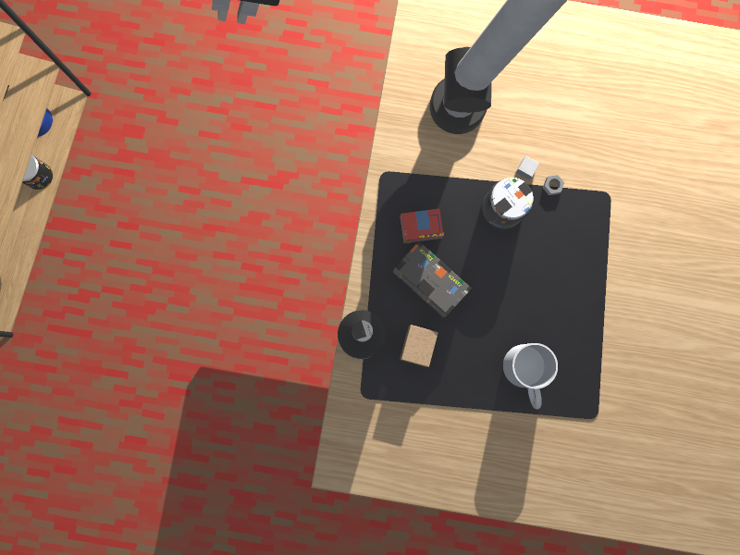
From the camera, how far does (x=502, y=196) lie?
4.678 ft

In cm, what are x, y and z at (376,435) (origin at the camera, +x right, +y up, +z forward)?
(1.2, -28.1, 147.3)

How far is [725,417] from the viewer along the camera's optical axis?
1489 millimetres

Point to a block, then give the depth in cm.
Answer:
[527,167], 150.2 cm

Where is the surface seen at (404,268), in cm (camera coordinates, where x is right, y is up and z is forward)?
(6.0, 1.5, 143.0)

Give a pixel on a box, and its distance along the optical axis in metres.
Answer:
[431,279], 1.429 metres

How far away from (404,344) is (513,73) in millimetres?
551

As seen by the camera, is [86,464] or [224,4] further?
[86,464]

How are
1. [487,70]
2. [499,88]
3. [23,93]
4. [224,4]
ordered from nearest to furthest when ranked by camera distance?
[224,4] < [487,70] < [499,88] < [23,93]

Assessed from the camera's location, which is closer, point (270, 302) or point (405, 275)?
point (405, 275)

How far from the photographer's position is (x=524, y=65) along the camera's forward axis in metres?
1.553

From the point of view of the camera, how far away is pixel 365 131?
2238 mm

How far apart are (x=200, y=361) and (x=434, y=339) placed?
92.2 cm

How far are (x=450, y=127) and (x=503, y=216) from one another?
0.667ft

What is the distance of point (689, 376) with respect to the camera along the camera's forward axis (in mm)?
1496

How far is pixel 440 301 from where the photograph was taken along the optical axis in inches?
56.11

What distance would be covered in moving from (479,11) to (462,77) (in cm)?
29.3

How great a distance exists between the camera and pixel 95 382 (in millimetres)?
2150

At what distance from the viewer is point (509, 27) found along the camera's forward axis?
1123mm
